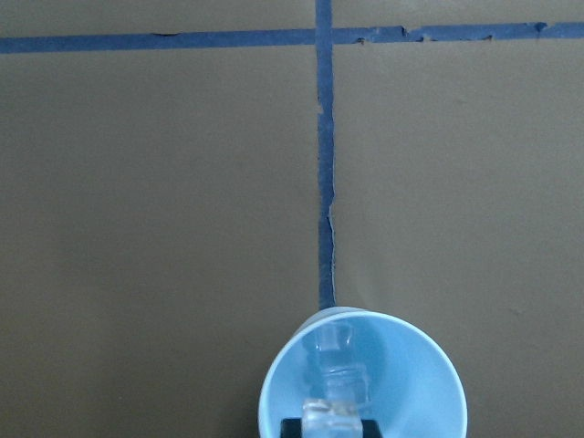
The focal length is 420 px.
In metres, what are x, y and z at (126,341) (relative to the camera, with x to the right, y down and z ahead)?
(-0.096, 0.072, 0.244)

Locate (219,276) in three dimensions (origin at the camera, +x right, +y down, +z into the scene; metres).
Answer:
(-0.043, 0.034, 0.245)

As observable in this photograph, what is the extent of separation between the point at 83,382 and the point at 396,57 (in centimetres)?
26.4

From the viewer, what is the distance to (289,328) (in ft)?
0.793

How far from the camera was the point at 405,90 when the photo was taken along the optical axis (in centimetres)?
24.8

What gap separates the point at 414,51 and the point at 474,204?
0.097 m

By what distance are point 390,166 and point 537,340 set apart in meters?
0.129

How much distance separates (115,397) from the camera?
0.242 meters

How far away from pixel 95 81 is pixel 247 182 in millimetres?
111

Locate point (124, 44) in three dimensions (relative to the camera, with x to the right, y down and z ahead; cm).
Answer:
(-10.2, -10.5, 25.5)

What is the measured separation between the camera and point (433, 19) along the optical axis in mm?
251

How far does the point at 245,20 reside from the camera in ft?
0.832

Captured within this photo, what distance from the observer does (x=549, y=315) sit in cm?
23.8

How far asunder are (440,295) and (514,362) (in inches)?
2.18

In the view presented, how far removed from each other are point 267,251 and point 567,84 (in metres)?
0.201

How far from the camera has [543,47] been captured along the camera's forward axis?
248mm

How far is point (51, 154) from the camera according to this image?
9.91 inches

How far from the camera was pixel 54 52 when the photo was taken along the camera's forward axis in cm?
25.6
